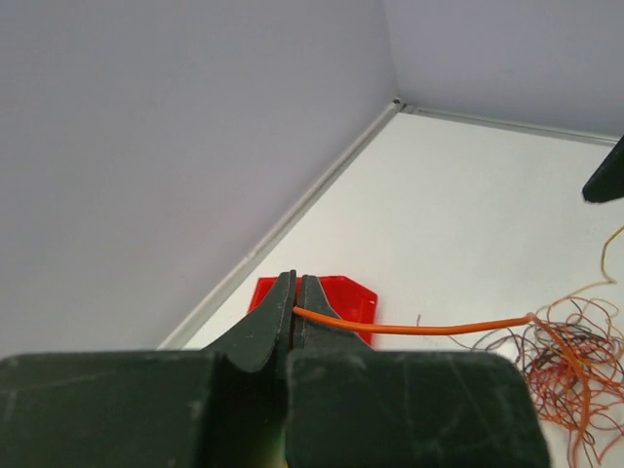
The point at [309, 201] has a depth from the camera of 81.0 centimeters.
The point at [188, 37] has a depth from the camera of 52.5 centimeters.
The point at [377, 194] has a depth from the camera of 74.9 centimeters.
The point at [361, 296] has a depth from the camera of 56.5 centimeters.
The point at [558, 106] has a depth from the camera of 72.5 centimeters.
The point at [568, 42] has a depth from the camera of 64.1 centimeters.
